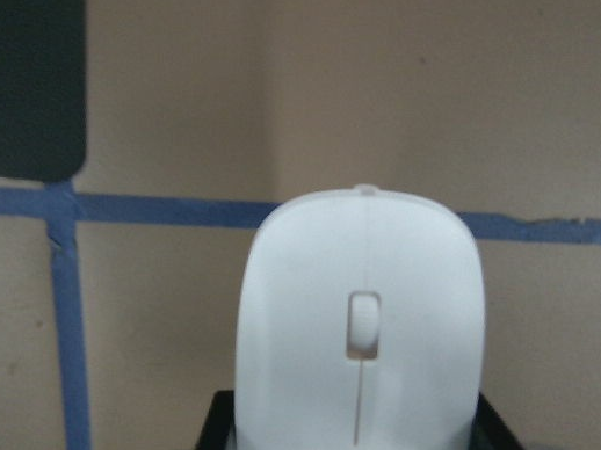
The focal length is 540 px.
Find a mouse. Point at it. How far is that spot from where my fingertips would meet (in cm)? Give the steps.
Where the fingertips would meet: pixel (344, 414), depth: about 16.0 cm
Mouse: pixel (361, 331), depth: about 13.4 cm
Forward = object depth - fingertip depth = 13.4 - 16.0 = -2.6 cm
Right of the fingertips: about 0.2 cm
Down from the fingertips: about -3.0 cm
Straight-line distance = sqrt(forward^2 + right^2 + down^2) = sqrt((-2.6)^2 + 0.2^2 + (-3.0)^2) = 4.0 cm
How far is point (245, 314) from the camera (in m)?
0.134
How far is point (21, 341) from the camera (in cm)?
20.1
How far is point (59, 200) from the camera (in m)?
0.186
